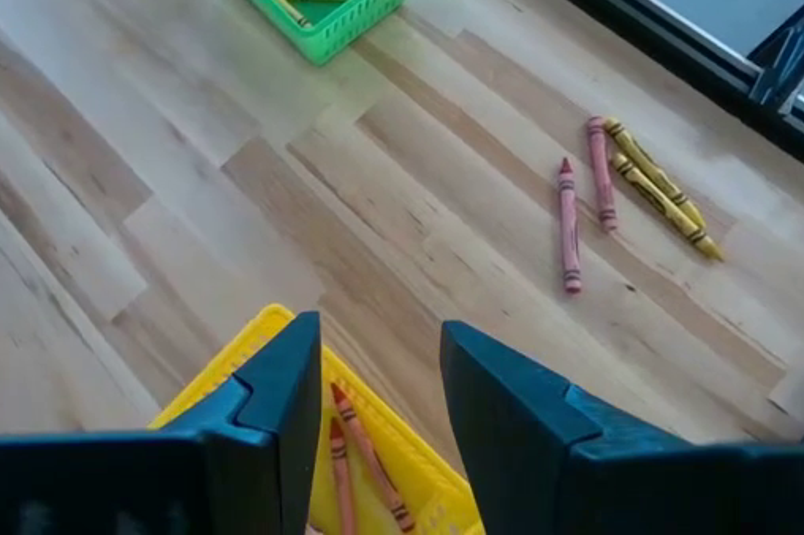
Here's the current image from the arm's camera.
### If the aim is to nudge the yellow crayon seen at (x=692, y=231) so it ends up further from the reddish crayon seen at (x=565, y=178), should the gripper contact the yellow crayon seen at (x=692, y=231) on its left or right side from the camera's perspective?
left

### If someone blew on the reddish crayon seen at (x=565, y=178) from the side facing the middle of the photo, which way would it drift in the image, right or left?
right

